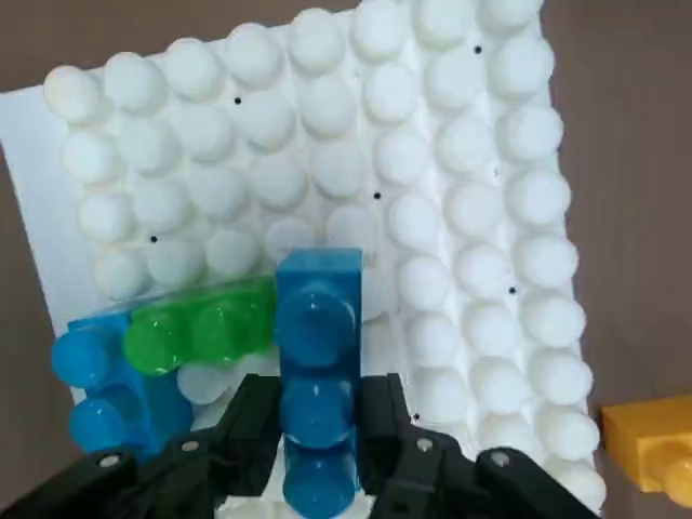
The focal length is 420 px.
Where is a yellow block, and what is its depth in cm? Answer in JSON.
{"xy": [647, 435], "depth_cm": 22.1}
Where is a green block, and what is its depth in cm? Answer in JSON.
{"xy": [217, 324], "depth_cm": 17.9}
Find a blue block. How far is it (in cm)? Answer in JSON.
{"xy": [133, 410], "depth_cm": 19.4}
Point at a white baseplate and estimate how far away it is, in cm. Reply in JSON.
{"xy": [390, 129], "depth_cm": 20.7}
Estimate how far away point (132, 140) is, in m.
0.208
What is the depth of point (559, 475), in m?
0.224
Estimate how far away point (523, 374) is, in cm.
22.0
